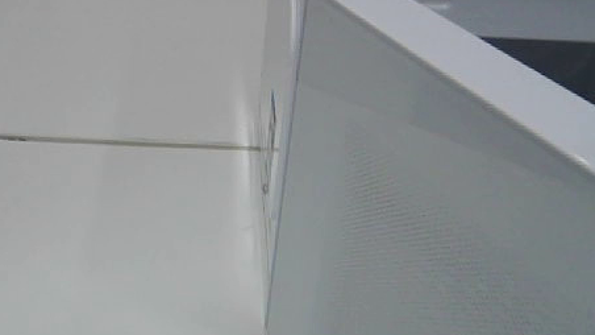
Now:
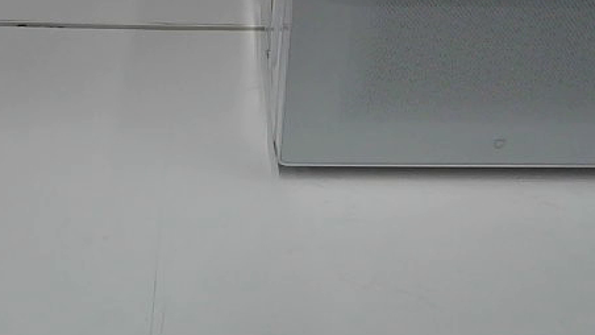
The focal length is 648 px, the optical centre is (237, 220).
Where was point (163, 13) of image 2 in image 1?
[143, 125]
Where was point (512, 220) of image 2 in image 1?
out of view
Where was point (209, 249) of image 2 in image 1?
out of view
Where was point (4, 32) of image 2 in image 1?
out of view
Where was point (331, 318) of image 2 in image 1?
out of view
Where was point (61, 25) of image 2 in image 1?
[23, 137]
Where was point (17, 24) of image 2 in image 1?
out of view
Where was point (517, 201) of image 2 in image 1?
out of view
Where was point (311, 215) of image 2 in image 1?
out of view
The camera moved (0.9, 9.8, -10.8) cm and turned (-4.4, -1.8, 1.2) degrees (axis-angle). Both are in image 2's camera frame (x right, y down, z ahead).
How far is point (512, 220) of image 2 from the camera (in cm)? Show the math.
Same point in image 1: out of view, so can't triangulate
Depth ~ 52.7 cm
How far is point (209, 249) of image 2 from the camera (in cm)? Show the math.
Same point in image 1: out of view, so can't triangulate
Depth ~ 50.9 cm
